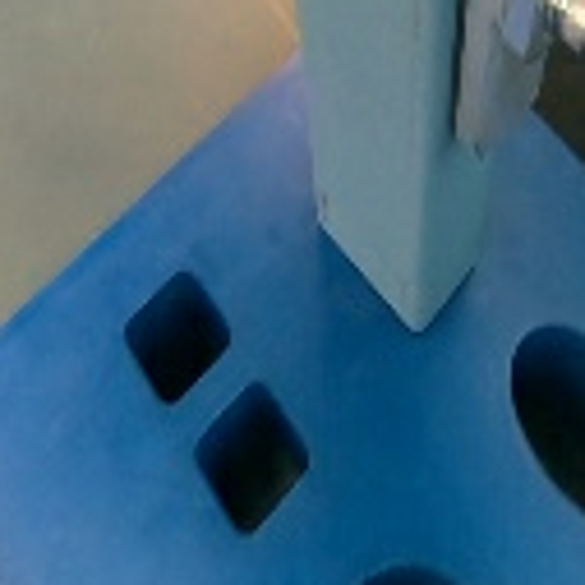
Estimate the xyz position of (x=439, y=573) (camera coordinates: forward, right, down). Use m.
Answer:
(0.173, 0.035, 0.049)

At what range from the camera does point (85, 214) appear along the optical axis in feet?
0.887

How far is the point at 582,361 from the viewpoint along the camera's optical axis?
196 mm

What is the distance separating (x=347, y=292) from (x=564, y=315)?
5.9 centimetres

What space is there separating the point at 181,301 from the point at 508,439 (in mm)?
96

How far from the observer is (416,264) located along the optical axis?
162 mm

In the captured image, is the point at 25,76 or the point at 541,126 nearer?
the point at 541,126

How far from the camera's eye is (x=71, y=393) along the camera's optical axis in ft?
0.642

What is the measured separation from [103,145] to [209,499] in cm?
13.5

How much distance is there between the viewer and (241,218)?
20.7 centimetres

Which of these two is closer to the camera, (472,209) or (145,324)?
(472,209)

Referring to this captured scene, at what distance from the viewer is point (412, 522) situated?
177 mm

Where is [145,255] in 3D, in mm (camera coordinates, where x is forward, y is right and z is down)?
(206, -41, -8)

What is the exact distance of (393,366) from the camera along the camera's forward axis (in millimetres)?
189

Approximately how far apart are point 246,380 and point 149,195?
0.172 ft

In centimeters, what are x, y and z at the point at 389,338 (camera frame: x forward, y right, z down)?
(19.2, 2.6, 0.9)

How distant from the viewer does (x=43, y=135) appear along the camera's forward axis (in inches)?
11.13

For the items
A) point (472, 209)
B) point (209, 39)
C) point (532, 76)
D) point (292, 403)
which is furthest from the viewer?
point (209, 39)

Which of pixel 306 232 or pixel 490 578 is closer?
pixel 490 578

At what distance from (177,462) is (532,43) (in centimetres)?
12.1

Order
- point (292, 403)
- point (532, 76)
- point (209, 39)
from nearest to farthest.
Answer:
1. point (532, 76)
2. point (292, 403)
3. point (209, 39)

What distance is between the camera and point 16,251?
0.268m
